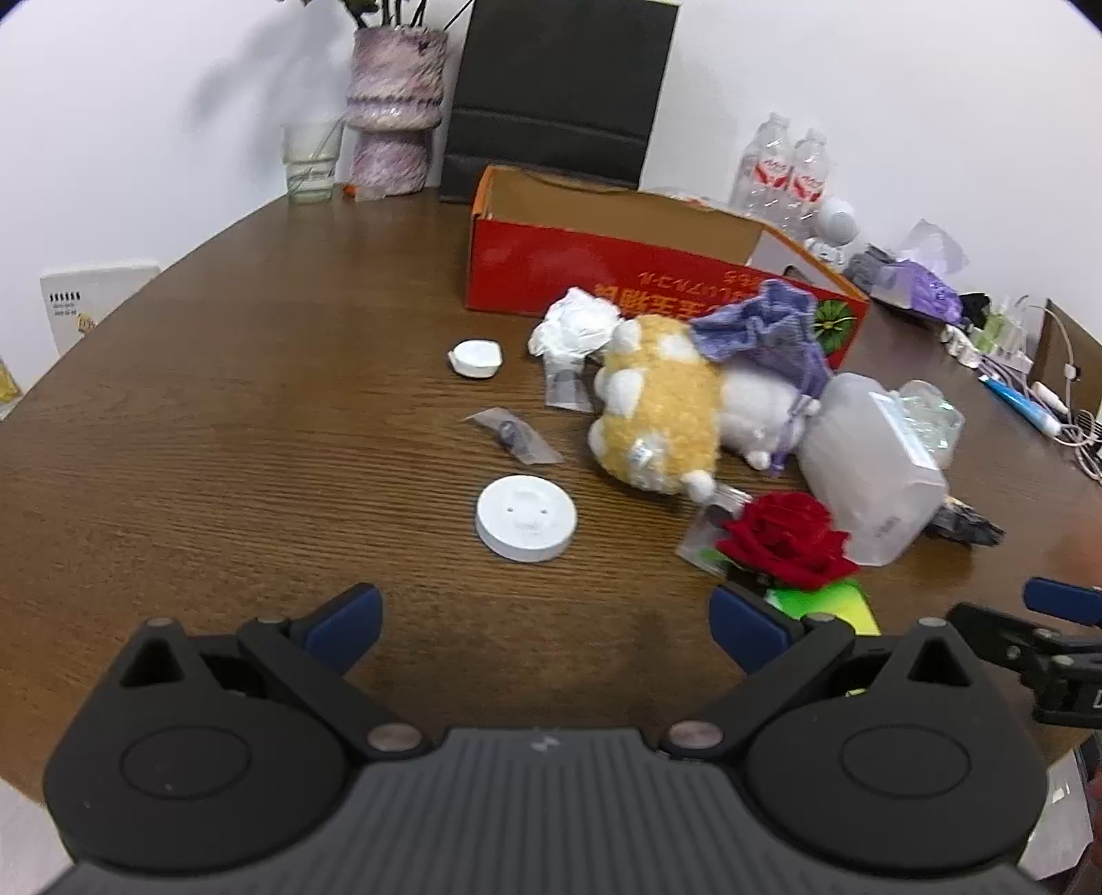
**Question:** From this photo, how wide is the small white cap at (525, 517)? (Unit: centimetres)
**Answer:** 4.1 cm

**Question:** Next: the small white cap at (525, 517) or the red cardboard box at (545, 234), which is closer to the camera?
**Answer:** The small white cap

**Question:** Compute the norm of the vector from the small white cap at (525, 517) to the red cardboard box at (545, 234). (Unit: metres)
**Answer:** 0.208 m

